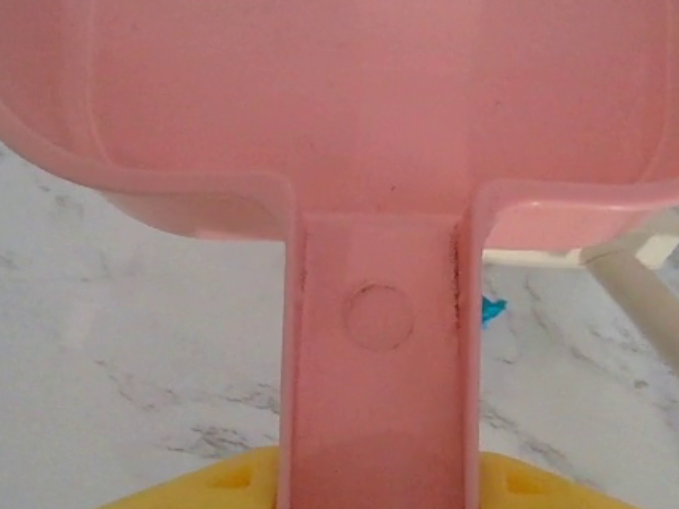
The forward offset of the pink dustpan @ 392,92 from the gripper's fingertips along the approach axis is 6.1 centimeters.
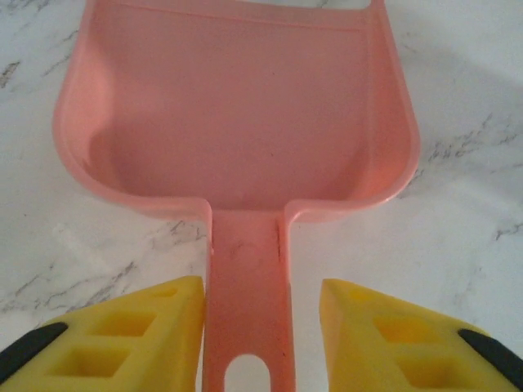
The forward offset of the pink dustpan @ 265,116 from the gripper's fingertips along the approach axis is 8.4 centimeters.
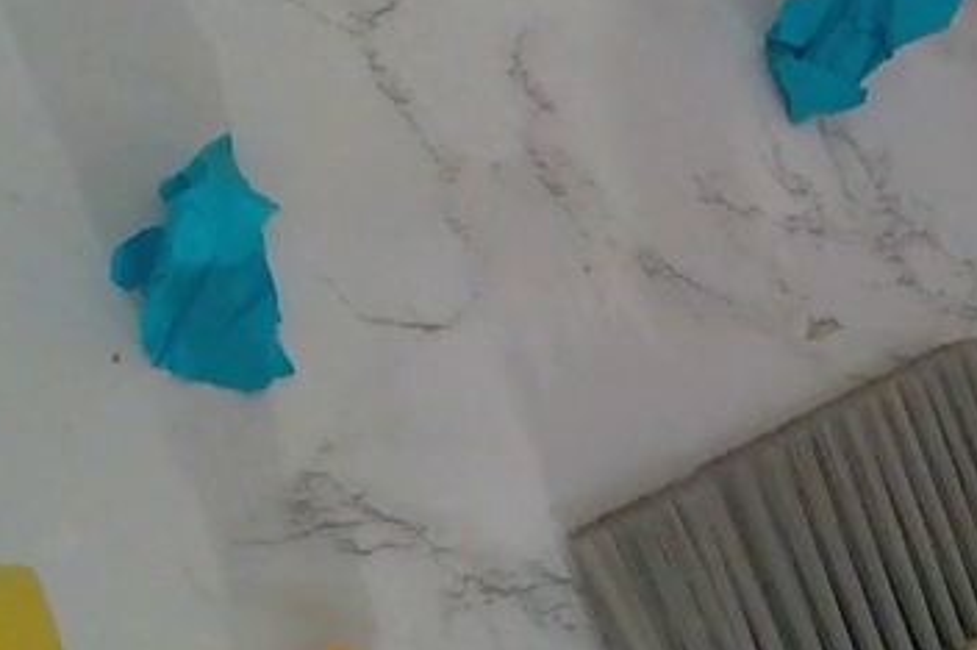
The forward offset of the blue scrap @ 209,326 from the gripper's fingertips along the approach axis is 8.6 centimeters.
